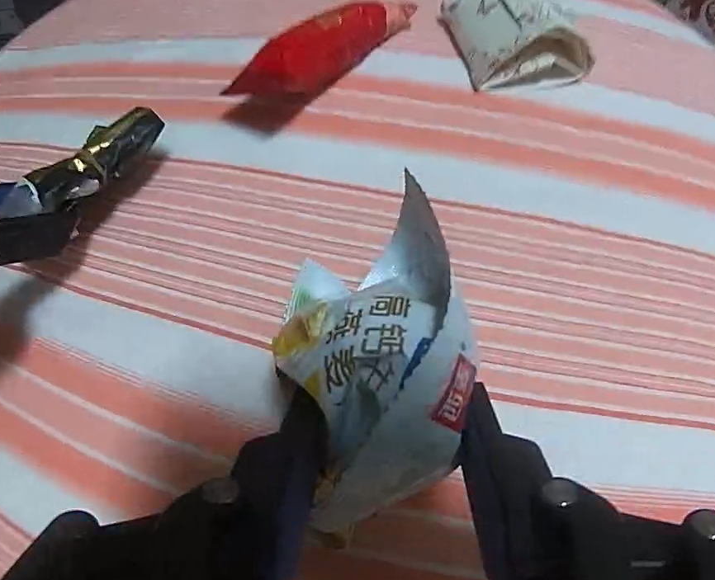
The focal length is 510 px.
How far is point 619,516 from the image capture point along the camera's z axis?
68mm

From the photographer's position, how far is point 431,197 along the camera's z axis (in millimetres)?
202

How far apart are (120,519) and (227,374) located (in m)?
0.07

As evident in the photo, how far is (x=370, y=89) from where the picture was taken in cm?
23.7

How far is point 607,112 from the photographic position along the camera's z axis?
0.726 ft

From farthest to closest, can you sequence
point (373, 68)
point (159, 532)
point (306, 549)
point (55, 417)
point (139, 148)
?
point (373, 68), point (139, 148), point (55, 417), point (306, 549), point (159, 532)

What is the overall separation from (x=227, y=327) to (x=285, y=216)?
5.2 cm

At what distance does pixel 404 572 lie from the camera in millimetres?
136

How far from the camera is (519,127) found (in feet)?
0.71

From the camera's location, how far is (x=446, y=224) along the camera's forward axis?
195mm

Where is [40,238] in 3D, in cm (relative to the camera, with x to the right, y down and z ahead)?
(-12.7, -1.9, 17.3)

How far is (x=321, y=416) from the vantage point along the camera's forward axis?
108 millimetres

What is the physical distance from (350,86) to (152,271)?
0.13 metres

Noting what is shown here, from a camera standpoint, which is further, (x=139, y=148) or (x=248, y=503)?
(x=139, y=148)

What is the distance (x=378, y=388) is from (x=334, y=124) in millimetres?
157

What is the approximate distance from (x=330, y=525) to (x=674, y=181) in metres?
0.20

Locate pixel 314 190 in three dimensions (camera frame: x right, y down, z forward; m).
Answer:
(-0.018, -0.041, 0.207)

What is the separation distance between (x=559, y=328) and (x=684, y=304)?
57mm

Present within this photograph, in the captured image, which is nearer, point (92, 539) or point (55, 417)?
point (92, 539)

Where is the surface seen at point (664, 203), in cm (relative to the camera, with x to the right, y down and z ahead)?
(13.5, -3.7, 19.2)

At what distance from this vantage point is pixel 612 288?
0.18m

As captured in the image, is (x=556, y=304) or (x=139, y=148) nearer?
(x=556, y=304)

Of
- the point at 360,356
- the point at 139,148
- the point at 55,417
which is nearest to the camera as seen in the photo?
the point at 360,356
